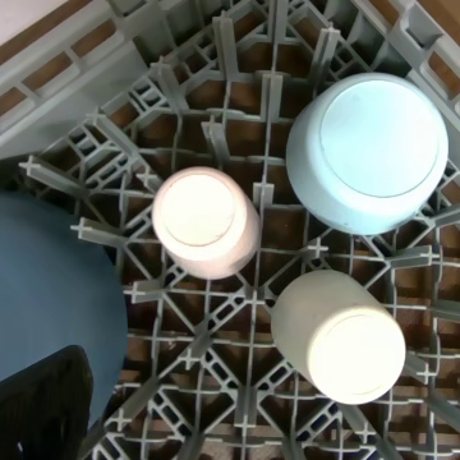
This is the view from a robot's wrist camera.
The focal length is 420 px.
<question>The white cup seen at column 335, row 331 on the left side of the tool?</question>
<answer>No.</answer>
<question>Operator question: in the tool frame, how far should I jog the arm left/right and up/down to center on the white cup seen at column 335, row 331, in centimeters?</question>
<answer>Move the gripper 2.5 cm right and 7.4 cm down.</answer>
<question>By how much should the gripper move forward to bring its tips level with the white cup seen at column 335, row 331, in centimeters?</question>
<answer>I'd say 11.1 cm.</answer>
